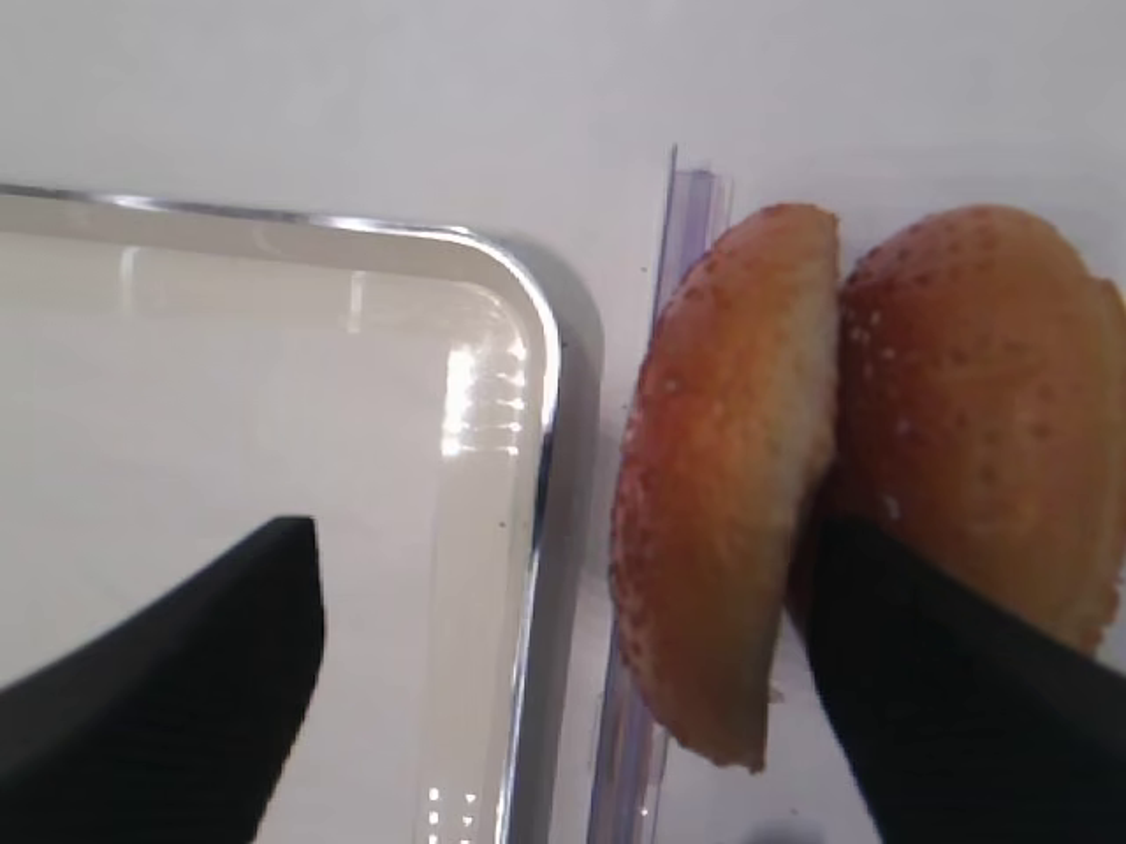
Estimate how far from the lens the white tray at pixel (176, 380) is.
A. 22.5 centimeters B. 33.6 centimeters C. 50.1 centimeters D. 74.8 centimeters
A
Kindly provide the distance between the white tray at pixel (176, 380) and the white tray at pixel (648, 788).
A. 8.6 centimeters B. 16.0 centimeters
B
